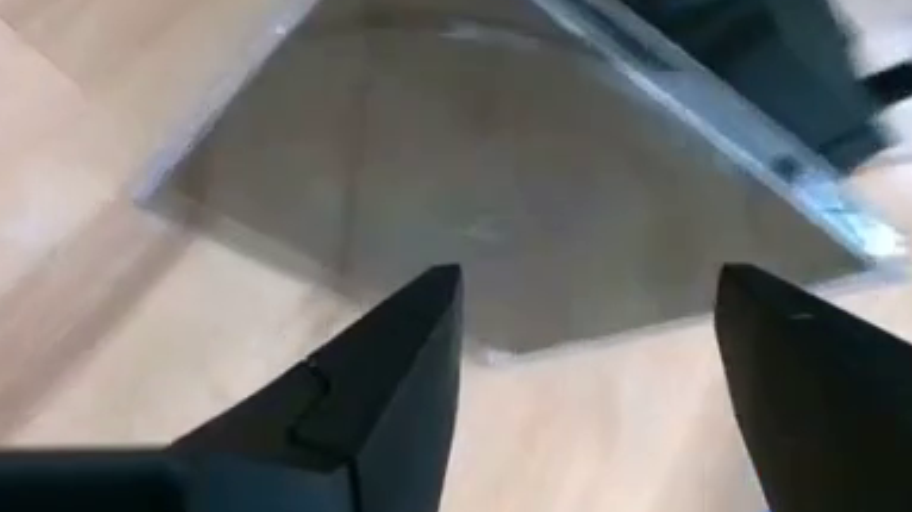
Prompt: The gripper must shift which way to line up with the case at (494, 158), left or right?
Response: Relative to the gripper, the case at (494, 158) is on the left.

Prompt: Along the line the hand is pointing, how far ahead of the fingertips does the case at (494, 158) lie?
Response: Counting only the direction the gripper points, the case at (494, 158) is ahead of the jaw tips by 2.3 in.

